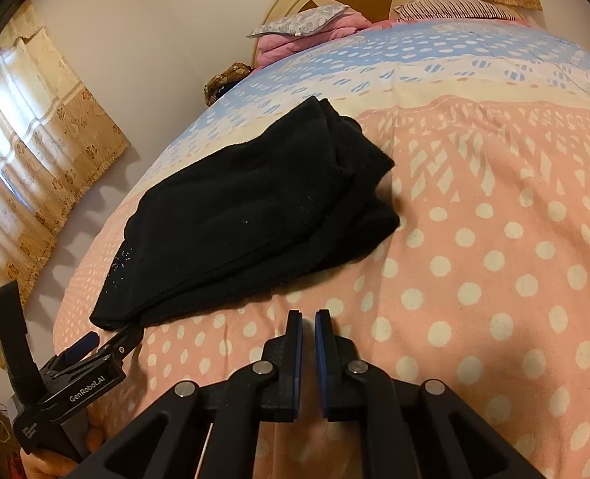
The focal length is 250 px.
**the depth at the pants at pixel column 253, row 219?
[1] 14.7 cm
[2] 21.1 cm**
[1] 14.7 cm

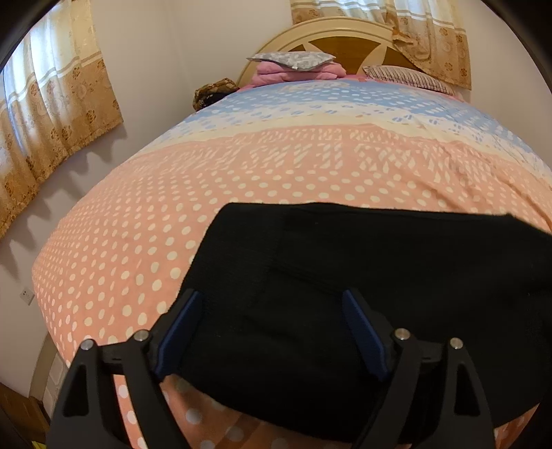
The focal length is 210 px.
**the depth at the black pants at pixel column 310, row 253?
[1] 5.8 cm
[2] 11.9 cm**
[2] 11.9 cm

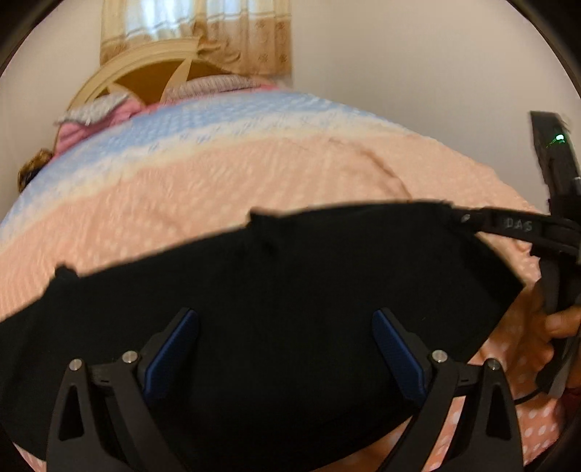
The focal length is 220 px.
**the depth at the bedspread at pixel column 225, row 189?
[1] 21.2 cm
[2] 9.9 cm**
[1] 21.2 cm

